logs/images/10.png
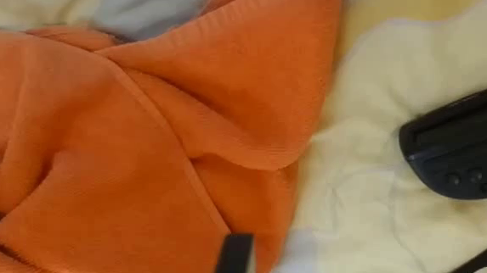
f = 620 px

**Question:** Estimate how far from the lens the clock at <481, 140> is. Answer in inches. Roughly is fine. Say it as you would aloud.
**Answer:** fifteen inches

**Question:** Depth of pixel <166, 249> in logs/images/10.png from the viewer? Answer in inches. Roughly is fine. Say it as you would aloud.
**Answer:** seventeen inches

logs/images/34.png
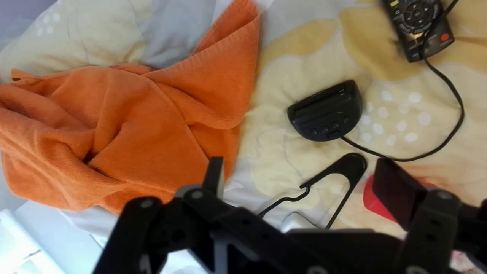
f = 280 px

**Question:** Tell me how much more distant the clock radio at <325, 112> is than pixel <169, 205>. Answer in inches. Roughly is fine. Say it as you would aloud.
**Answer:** ten inches

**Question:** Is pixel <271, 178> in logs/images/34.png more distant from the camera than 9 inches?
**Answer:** yes

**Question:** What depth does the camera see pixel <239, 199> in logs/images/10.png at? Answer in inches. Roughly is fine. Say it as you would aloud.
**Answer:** eighteen inches

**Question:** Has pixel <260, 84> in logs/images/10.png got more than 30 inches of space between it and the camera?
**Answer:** no

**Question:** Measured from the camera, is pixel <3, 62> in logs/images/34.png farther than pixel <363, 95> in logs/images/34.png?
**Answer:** yes

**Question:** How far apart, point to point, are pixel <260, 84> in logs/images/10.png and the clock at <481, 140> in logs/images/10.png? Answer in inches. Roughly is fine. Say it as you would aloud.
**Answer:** six inches

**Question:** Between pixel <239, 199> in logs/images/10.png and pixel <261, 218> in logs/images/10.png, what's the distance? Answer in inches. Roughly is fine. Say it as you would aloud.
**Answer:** one inch

